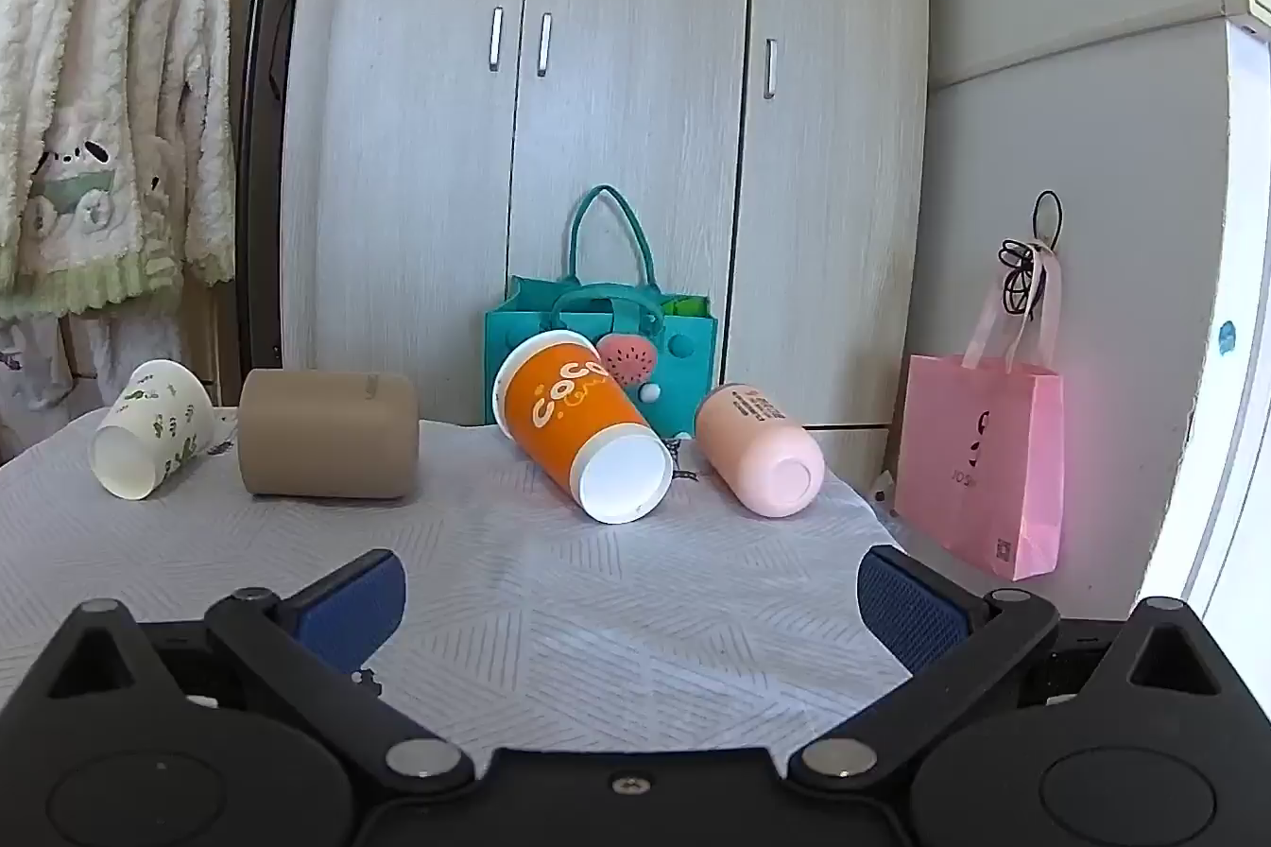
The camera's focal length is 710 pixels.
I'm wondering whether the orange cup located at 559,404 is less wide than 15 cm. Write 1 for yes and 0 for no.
1
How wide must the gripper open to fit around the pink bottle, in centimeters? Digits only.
5.6
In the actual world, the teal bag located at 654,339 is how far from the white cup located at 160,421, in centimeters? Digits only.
62.2
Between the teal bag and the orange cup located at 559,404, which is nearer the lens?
orange cup
